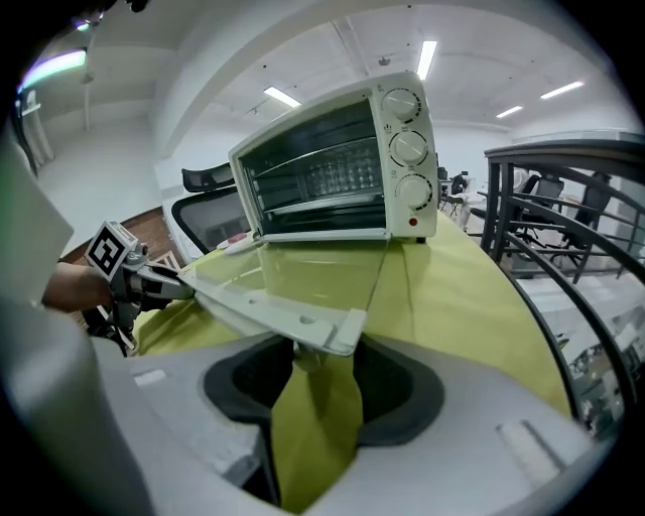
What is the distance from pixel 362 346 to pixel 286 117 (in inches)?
13.55

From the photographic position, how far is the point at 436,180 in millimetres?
172

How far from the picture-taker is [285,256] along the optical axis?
13.08 inches

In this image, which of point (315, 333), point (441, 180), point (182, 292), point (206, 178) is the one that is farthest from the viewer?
point (441, 180)

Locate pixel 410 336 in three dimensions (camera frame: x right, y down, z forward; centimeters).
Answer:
(7.8, 7.1, 11.6)

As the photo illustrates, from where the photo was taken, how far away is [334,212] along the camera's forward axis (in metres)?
0.334

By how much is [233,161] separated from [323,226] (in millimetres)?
282

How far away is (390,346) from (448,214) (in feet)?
12.621

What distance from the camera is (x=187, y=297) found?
22.3 centimetres

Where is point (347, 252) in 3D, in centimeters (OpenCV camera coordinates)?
(4.6, -0.8, 29.0)

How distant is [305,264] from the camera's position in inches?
11.07

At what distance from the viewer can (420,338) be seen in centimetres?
11.1

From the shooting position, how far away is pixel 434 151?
155 millimetres

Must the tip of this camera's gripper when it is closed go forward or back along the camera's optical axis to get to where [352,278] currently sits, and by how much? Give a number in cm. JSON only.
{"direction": "forward", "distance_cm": 10.7}

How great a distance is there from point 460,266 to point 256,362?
0.848 feet

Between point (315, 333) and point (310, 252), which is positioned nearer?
point (315, 333)

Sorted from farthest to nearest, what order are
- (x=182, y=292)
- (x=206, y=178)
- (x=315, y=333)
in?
1. (x=206, y=178)
2. (x=182, y=292)
3. (x=315, y=333)

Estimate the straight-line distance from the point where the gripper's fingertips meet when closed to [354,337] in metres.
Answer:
0.037

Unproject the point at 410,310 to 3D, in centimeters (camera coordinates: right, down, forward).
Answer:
(9.0, 5.6, 13.9)

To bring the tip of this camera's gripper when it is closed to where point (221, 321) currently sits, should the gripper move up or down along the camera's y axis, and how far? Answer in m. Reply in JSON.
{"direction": "down", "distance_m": 0.028}

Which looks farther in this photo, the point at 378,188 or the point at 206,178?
the point at 206,178

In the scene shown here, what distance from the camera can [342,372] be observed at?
4.07 inches

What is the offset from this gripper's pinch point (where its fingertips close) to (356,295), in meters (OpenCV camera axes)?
(0.047, -0.005, 0.074)

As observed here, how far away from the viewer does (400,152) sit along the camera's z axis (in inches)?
6.68

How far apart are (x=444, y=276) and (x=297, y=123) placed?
1.116 ft

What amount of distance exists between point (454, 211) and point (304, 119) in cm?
381.0

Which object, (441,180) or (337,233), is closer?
(337,233)
